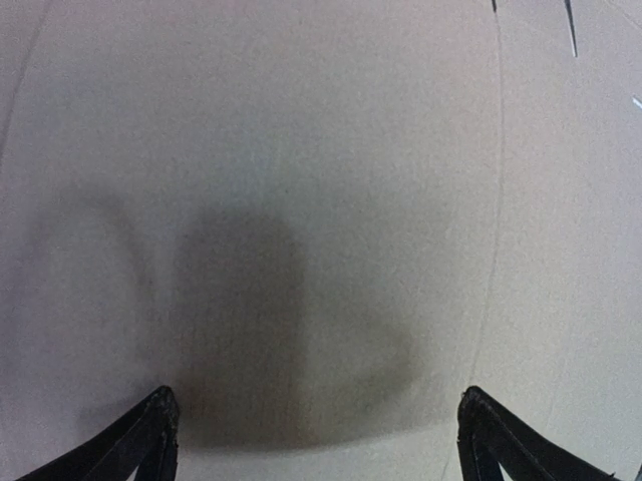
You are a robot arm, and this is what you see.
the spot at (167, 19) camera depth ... 9.6 cm
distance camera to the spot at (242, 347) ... 10.2 cm
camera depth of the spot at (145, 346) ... 9.7 cm
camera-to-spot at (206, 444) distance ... 10.0 cm
